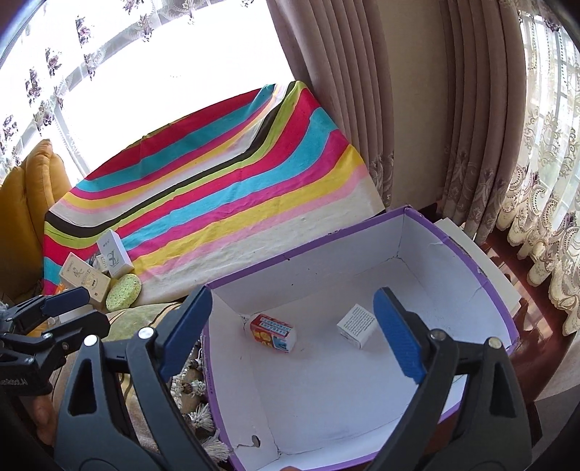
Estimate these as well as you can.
> The spot at (x=440, y=198) — depth, in m?
0.929
> Find the real distance, not the image one, between the purple-rimmed box at (x=447, y=242) and the point at (x=273, y=332). I need it in m.
0.249
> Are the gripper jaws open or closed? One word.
Open
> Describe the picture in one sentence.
A gripper's black and blue jaws reach over a white bin with a purple rim holding a couple of small items, with a striped cloth, curtains and a bright window behind.
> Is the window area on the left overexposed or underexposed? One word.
Overexposed
